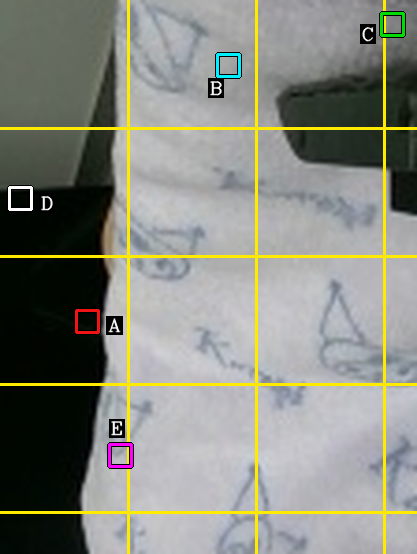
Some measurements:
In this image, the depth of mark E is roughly 192 millimeters.
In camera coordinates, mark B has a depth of 102 millimeters.
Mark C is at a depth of 86 millimeters.
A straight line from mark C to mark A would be 1302 millimeters long.
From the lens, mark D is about 1339 millimeters away.
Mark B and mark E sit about 112 millimeters from each other.
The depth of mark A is 1367 millimeters.
